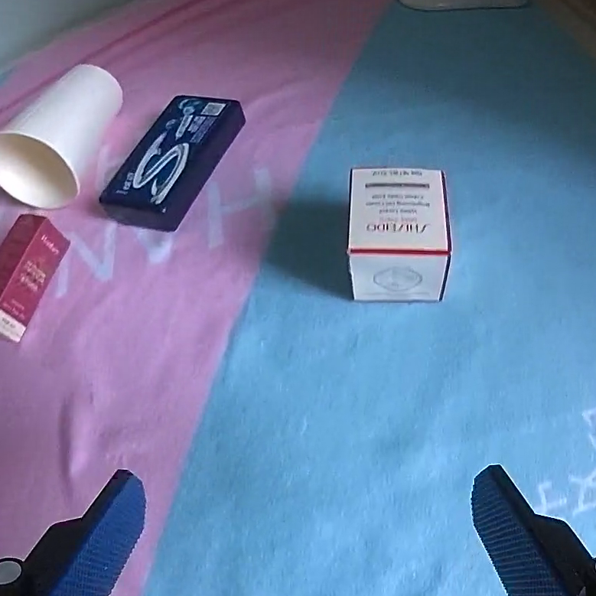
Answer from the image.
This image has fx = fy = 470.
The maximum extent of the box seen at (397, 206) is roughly 5.6 cm.
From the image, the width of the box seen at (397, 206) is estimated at 3.9 cm.
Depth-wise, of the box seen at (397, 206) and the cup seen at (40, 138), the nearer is the box.
